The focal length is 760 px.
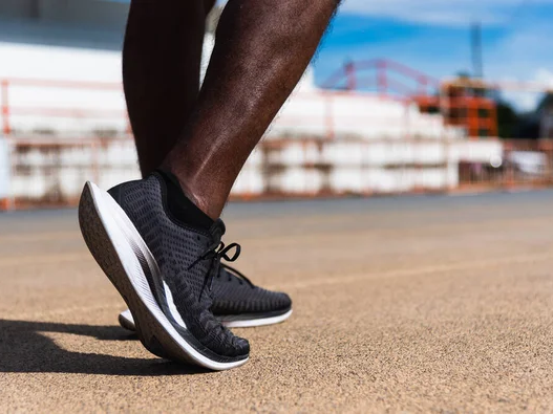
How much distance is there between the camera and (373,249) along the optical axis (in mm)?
2901

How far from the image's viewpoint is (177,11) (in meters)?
1.34

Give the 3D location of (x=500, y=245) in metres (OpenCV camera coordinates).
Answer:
(0.85, 0.15, 2.87)

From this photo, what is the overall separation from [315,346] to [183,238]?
29cm

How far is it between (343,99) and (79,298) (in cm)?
1290

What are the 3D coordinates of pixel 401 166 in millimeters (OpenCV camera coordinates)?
(2130, -698, 12909)

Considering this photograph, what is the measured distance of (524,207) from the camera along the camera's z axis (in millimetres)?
6373

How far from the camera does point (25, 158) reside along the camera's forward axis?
31.7ft

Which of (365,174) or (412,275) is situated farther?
(365,174)

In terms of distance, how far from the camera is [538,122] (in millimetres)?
38127

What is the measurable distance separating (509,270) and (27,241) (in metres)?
2.57

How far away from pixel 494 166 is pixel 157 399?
46.6ft

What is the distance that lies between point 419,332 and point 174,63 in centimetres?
64

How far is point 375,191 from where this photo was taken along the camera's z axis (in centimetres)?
1263

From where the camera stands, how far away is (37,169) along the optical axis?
9.68 metres

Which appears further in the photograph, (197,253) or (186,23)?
(186,23)

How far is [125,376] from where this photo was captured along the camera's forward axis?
3.20 feet

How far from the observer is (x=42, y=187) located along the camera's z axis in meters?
9.71

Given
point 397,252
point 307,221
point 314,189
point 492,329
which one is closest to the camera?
point 492,329

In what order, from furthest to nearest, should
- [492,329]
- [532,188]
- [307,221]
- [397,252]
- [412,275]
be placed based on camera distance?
[532,188], [307,221], [397,252], [412,275], [492,329]

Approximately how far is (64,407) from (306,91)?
14166 millimetres

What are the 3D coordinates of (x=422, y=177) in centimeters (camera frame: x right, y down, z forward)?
(254, -51, 1321)

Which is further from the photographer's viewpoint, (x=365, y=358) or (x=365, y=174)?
(x=365, y=174)
